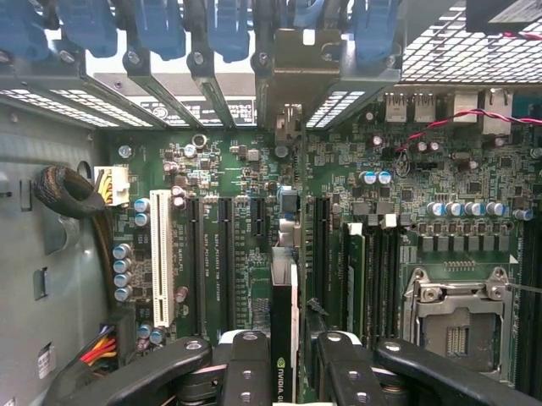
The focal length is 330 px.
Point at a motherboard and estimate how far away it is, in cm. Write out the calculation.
Location: (401, 234)
Edge pixels: (115, 272), (522, 244)
Span in the image = √((522 - 115)² + (272 - 244)²) = 408 px
Physical span ≈ 27.1 cm
Distance = focal length × physical span / span in the image = 330 × 27.1 / 408 = 21.9 cm
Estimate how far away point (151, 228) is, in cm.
20.6
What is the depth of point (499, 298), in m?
0.224
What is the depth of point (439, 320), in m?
0.224
